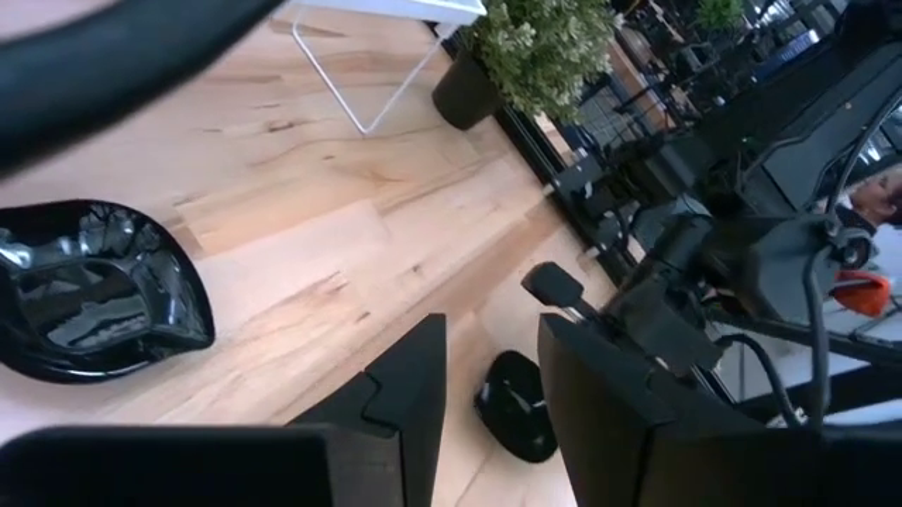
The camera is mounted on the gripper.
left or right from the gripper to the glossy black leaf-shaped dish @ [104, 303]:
left
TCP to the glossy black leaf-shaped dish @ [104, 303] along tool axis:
10 cm
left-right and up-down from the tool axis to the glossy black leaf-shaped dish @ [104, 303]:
left 18 cm / down 4 cm
